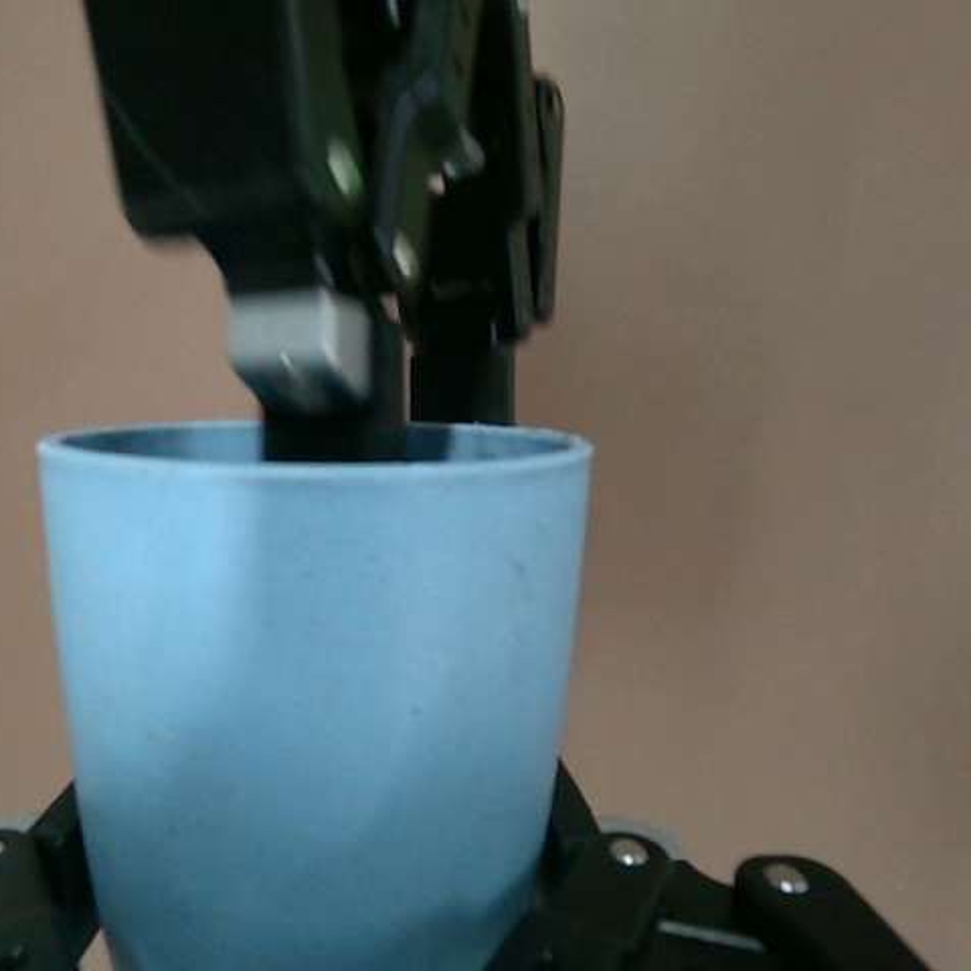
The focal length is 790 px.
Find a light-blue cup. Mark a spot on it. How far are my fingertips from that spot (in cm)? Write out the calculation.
Where the fingertips would meet: pixel (331, 790), depth ≈ 16.4 cm
Light-blue cup: pixel (314, 656), depth ≈ 10.0 cm
Ahead = object depth - fingertip depth = 10.0 - 16.4 = -6.4 cm
Right of the fingertips ≈ 0.2 cm
Down from the fingertips ≈ -4.1 cm
Total distance = √(ahead² + right² + down²) = √((-6.4)² + 0.2² + (-4.1)²) = 7.6 cm
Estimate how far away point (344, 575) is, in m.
0.098
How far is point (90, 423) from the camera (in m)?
0.549
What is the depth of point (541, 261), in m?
0.224
